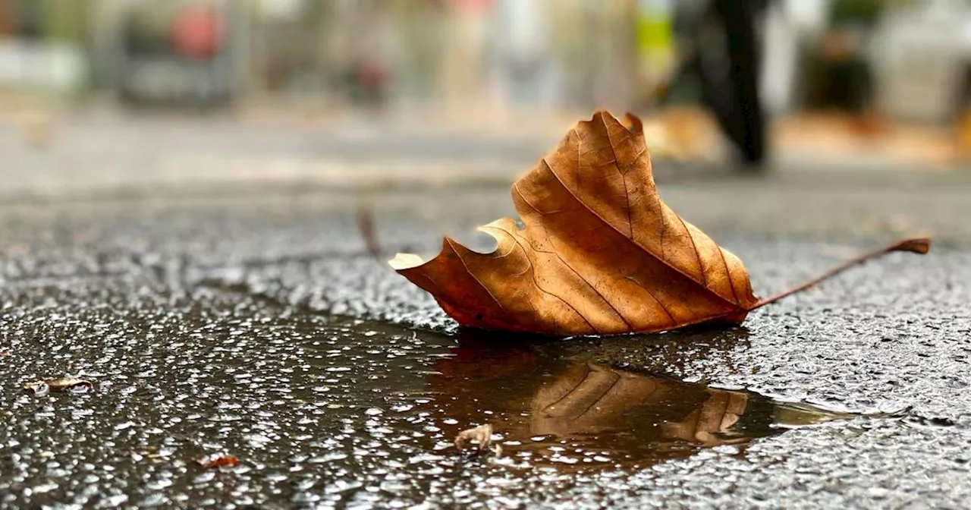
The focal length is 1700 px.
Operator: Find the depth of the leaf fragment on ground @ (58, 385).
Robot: 0.483 metres.
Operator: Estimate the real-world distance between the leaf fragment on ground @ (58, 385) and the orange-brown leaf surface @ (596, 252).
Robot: Best guess: 0.174 metres.
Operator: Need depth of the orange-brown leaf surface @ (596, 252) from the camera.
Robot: Close to 0.548 metres.
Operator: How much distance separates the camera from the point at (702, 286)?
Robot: Around 0.554 metres.
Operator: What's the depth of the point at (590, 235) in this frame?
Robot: The depth is 0.547 metres.
